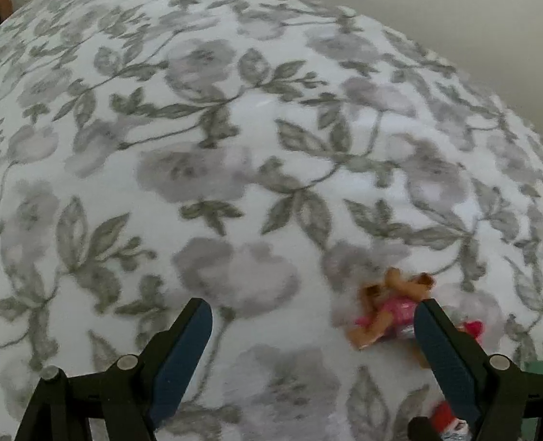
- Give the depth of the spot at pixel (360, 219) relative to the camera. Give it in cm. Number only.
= 17.8
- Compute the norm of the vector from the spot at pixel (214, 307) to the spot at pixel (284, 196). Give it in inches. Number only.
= 3.0
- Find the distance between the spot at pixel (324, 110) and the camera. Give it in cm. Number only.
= 20.8
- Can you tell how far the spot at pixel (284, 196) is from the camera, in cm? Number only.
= 17.9
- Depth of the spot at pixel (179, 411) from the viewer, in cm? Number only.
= 12.9
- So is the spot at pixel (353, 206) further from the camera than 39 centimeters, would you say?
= No
